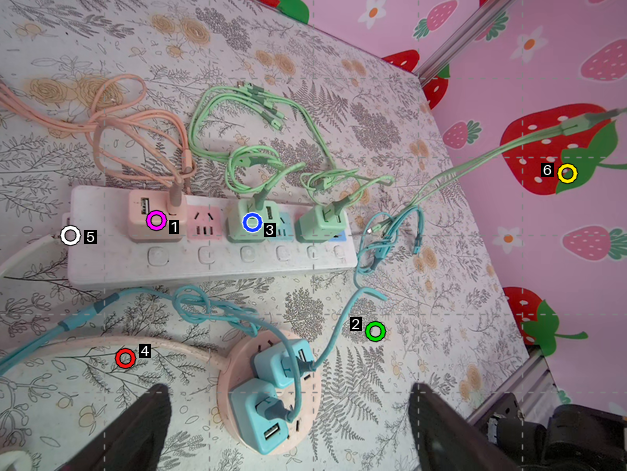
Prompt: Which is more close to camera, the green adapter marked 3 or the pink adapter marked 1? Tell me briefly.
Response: The pink adapter.

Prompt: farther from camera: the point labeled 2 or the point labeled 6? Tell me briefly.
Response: The point labeled 6.

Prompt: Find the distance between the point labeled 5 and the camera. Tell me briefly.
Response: 7.4in.

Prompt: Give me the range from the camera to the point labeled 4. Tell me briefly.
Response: Roughly 8.1in.

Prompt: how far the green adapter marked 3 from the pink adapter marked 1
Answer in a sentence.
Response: It comes to 3.0in.

